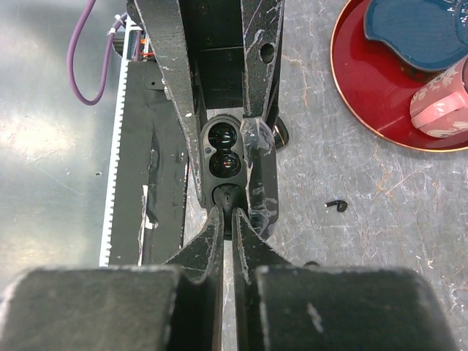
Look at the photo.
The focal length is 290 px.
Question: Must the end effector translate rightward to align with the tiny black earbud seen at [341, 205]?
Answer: Yes.

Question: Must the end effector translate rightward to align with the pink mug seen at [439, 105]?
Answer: Yes.

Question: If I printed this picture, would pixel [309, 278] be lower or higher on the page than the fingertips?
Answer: In the picture, pixel [309, 278] appears lower than the fingertips.

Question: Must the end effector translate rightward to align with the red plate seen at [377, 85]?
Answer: Yes.

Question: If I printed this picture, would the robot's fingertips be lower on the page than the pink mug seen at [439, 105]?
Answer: Yes.

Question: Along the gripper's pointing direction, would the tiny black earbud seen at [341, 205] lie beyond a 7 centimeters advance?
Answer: Yes.

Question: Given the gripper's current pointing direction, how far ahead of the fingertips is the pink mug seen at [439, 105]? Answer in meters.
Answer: 0.19 meters more.

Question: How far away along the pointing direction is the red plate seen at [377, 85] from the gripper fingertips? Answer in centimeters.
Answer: Around 32 centimeters to go.

